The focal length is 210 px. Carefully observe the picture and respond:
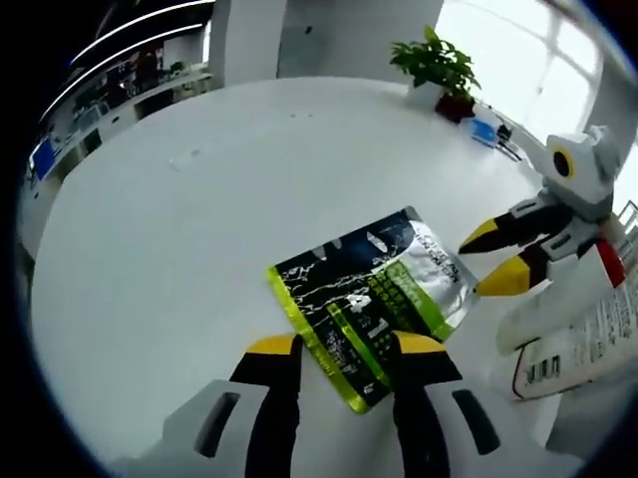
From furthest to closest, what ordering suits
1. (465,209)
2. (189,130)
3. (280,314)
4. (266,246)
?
1. (189,130)
2. (465,209)
3. (266,246)
4. (280,314)

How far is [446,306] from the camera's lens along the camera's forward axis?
151 millimetres

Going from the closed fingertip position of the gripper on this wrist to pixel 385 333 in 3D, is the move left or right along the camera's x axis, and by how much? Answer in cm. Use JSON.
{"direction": "right", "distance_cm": 3.3}

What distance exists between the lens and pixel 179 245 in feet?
0.480

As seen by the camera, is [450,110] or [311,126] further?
[450,110]

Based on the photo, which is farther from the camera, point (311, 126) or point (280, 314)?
point (311, 126)

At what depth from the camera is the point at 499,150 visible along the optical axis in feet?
1.942

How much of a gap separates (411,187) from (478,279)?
0.138 meters

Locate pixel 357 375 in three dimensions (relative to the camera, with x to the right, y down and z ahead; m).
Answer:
(0.011, 0.081, 0.113)

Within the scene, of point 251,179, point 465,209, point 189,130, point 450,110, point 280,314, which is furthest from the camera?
point 450,110

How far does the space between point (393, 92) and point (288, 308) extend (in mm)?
1064

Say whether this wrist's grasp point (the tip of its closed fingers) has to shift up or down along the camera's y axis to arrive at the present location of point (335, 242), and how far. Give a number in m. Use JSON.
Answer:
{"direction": "up", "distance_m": 0.052}

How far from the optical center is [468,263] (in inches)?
7.37

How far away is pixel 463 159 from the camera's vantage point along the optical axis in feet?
1.215

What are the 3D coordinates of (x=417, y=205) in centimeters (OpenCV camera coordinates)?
(8.9, -4.5, 22.8)

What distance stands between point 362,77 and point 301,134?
2463 mm

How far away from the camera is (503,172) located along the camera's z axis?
1.370 ft

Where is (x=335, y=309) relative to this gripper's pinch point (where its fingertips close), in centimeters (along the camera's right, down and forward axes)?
(0.0, -0.7, 1.3)

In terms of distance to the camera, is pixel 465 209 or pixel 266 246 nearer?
pixel 266 246

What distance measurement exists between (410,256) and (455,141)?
462 millimetres

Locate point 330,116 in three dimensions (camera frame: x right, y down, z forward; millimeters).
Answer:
(-19, -265, 376)

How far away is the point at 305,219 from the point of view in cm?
18.6

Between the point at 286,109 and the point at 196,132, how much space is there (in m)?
0.200

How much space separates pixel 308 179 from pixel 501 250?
25.4 cm

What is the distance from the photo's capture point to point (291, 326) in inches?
5.03

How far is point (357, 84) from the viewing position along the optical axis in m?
0.789

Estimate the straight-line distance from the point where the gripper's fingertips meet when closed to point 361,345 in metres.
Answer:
0.022
